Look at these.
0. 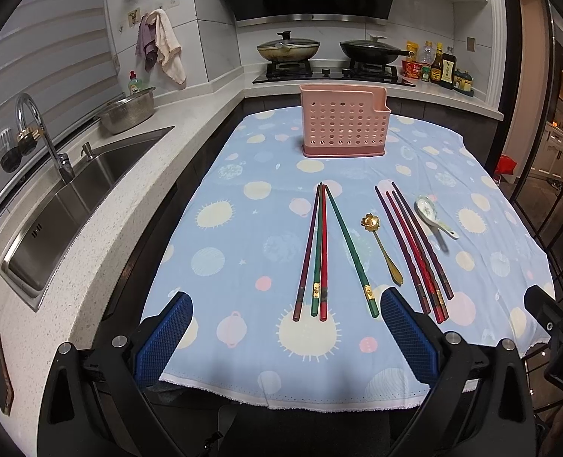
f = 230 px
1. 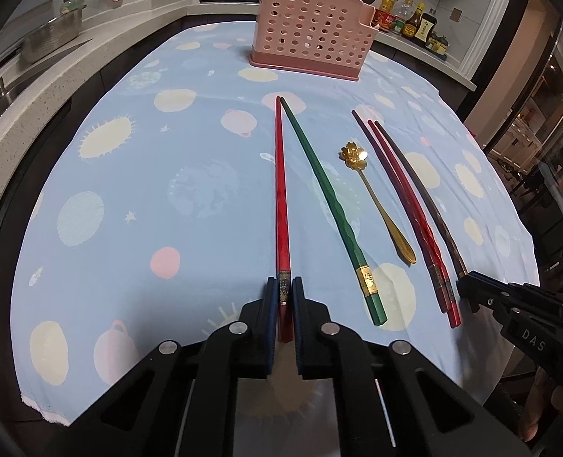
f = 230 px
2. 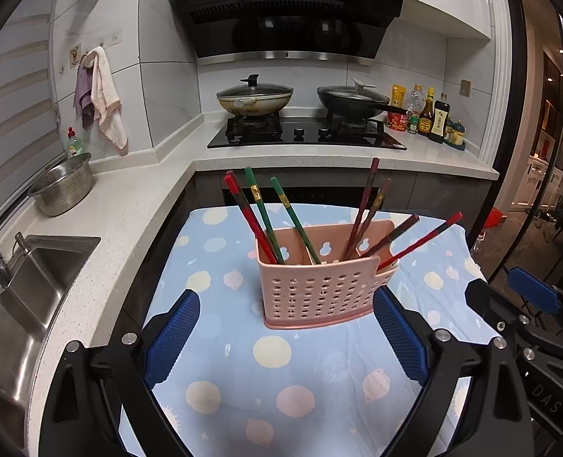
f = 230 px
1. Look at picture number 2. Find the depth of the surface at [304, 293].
The surface at [304, 293] is at a depth of 26.9 centimeters.
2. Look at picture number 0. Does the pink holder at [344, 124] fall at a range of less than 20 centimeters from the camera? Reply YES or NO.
NO
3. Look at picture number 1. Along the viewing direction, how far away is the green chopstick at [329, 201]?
The depth of the green chopstick at [329, 201] is 16.6 centimeters.
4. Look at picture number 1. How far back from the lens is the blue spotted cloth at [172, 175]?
Seen from the camera, the blue spotted cloth at [172, 175] lies at a depth of 15.4 centimeters.
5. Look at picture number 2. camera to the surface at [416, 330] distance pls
By my estimate, the surface at [416, 330] is 7.2 centimeters from the camera.
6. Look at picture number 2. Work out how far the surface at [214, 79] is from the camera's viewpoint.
The distance between the camera and the surface at [214, 79] comes out to 99.2 centimeters.
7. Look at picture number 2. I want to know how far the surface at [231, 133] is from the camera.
The z-distance from the camera to the surface at [231, 133] is 84.7 centimeters.
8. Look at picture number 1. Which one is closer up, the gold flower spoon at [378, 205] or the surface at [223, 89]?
For the gold flower spoon at [378, 205] versus the surface at [223, 89], closer to the camera is the gold flower spoon at [378, 205].
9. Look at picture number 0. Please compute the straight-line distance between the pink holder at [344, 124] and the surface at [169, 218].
The distance of the pink holder at [344, 124] from the surface at [169, 218] is about 37.7 centimeters.
